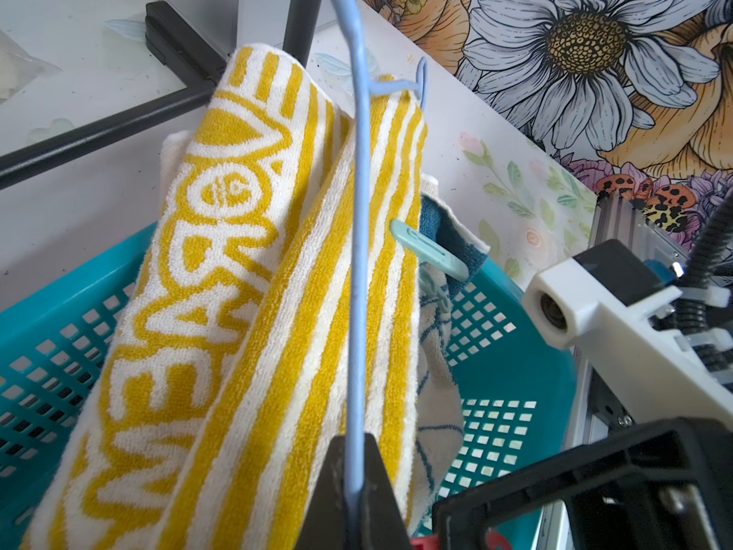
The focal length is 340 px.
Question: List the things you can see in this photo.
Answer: A yellow and white striped towel, a pale blue hanger, a mint green clip, a teal plastic basket, other cloth, floral-patterned surfaces, and black and white robot or gripper parts.

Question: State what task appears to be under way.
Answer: The robot or gripper seems to be handling a towel on a hanger above a basket, perhaps to hang up laundry or take it down.

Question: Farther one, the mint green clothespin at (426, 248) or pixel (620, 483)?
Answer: the mint green clothespin at (426, 248)

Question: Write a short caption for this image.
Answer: A gripper holds a pale blue hanger with a striped towel over a teal basket.

